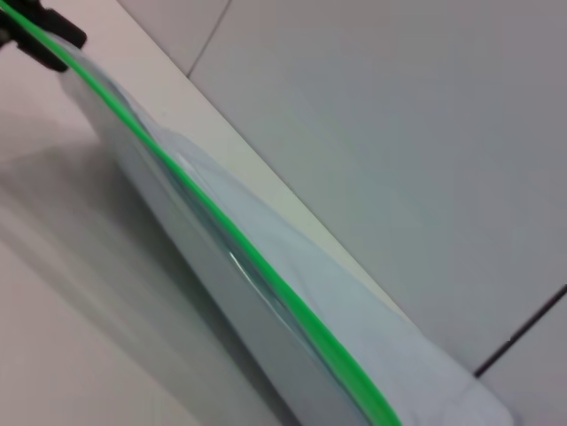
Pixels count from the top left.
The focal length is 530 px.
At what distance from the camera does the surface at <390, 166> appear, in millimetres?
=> About 447 millimetres from the camera.
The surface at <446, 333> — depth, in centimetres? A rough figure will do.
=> It's about 41 centimetres away.
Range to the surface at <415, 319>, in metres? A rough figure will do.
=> That's 0.43 metres.
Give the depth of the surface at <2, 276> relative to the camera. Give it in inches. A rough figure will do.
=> Its depth is about 10 inches.
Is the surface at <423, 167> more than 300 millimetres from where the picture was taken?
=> yes
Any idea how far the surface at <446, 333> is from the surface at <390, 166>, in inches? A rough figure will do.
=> Best guess: 6 inches.
